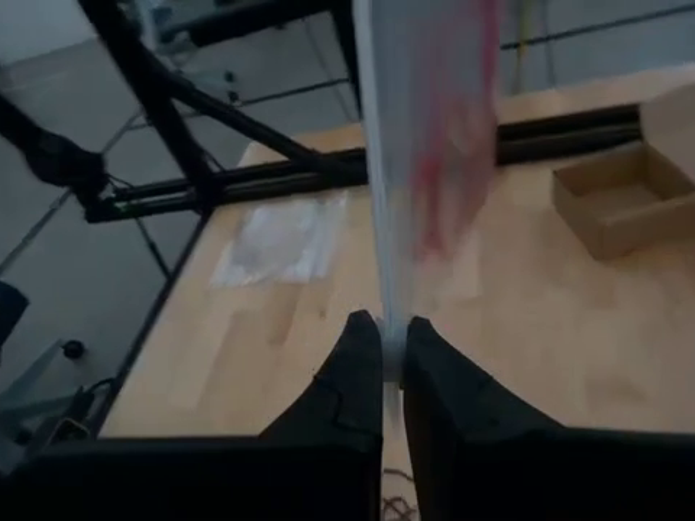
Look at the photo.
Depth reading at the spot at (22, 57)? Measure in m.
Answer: Close to 4.35 m.
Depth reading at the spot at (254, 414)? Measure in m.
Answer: Close to 0.48 m.
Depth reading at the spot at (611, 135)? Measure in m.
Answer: Close to 0.60 m.
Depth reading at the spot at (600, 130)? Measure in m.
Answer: Close to 0.61 m.
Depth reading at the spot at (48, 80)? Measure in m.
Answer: Close to 4.36 m.
